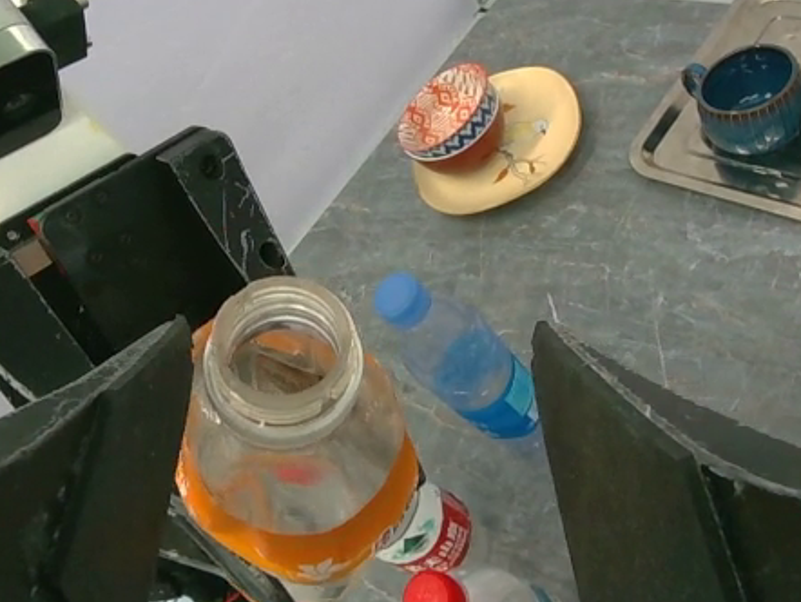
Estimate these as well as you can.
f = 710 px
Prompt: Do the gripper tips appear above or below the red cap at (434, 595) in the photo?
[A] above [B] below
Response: A

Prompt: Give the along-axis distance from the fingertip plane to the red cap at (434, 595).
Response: 1.7 centimetres

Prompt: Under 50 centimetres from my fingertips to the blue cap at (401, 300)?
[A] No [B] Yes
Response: B

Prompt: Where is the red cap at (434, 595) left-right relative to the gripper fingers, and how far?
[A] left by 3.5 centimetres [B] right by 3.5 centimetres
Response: B

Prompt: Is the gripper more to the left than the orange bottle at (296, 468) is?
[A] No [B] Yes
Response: A

